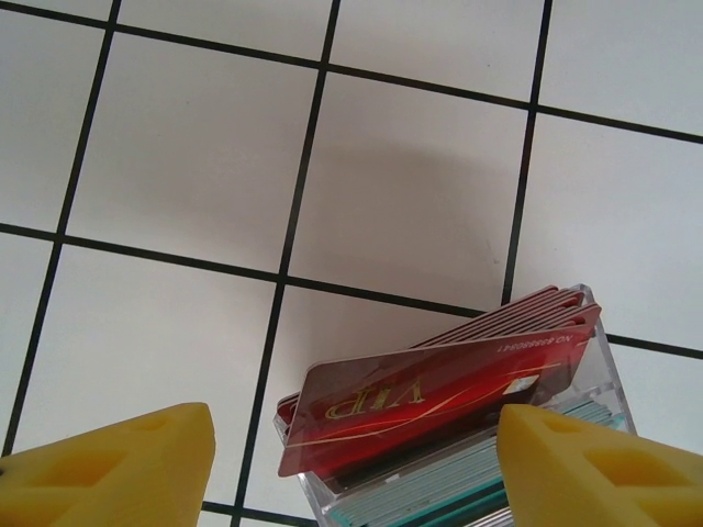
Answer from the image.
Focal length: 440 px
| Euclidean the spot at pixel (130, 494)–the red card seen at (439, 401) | 8 centimeters |
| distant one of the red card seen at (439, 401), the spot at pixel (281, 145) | the spot at pixel (281, 145) |
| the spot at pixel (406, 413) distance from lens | 12 centimeters |
